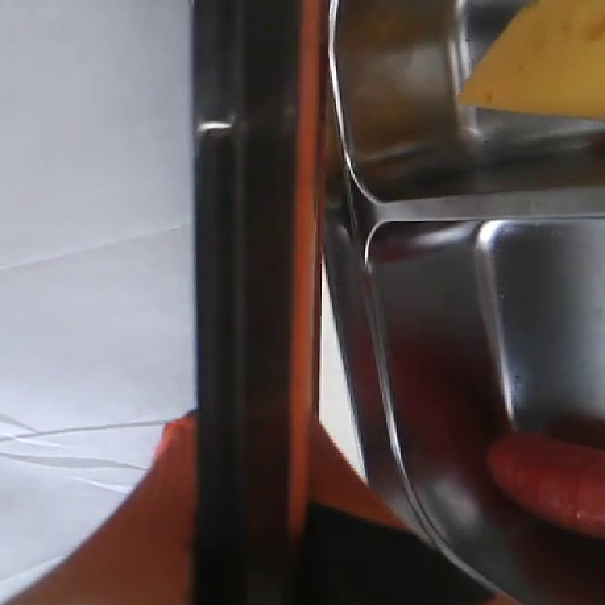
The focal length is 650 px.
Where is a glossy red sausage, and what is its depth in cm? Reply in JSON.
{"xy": [596, 493], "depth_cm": 19.1}
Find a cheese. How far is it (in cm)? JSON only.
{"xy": [570, 58], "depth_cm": 14.9}
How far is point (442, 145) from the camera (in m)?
0.233
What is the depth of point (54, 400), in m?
0.553
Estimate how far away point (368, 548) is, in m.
0.074
